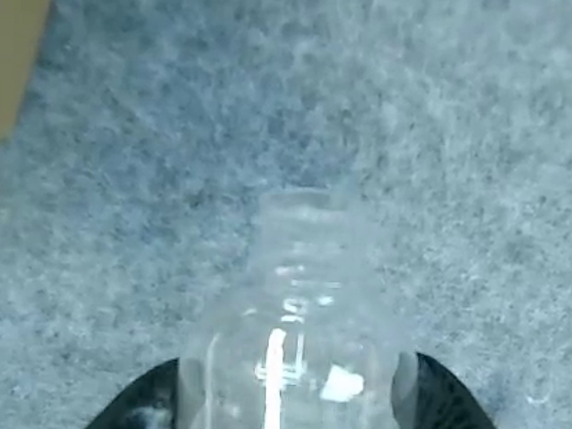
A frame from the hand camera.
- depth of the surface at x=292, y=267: 14.1 centimetres
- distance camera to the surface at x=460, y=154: 14.6 centimetres
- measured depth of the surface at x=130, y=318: 15.9 centimetres
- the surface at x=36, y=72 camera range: 14.2 centimetres
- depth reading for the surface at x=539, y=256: 15.3 centimetres
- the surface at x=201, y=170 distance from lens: 14.8 centimetres
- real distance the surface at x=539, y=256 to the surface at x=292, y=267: 6.3 centimetres
